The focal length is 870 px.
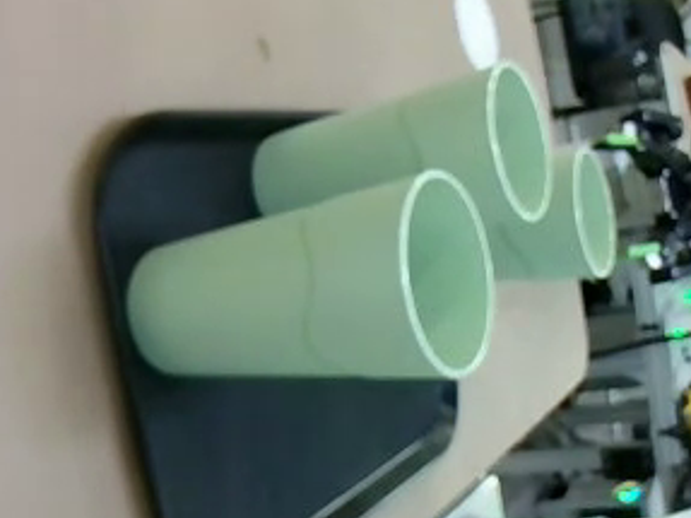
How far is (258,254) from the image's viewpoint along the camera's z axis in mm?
372

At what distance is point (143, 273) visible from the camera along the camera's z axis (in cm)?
41.8

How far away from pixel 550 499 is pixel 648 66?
1532mm

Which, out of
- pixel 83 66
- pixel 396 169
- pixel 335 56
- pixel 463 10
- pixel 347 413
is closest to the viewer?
pixel 83 66

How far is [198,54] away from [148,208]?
10.6 centimetres

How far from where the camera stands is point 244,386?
0.486 m

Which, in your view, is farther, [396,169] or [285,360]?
[396,169]

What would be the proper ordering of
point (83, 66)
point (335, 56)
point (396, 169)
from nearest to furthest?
1. point (83, 66)
2. point (396, 169)
3. point (335, 56)

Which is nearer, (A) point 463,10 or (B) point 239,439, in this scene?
(B) point 239,439

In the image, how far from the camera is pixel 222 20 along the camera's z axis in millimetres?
512

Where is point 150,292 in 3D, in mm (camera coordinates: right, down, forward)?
(-93, 16, 409)

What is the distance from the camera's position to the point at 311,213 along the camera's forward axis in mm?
369

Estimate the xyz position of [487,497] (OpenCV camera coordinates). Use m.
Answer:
(0.172, 0.291, 1.032)

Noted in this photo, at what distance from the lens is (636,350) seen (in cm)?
204.7

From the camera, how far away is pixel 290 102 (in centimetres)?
56.4

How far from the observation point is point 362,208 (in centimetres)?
35.0

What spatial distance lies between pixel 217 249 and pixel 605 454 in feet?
7.533

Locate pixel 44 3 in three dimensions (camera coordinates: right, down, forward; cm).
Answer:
(-14.6, -12.3, 39.5)

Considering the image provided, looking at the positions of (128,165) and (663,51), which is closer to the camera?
(128,165)

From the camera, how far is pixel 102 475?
1.283ft

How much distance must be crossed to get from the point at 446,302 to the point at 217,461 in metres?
0.157

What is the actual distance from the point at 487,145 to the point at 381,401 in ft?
0.813

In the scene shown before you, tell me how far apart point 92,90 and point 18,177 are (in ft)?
0.224
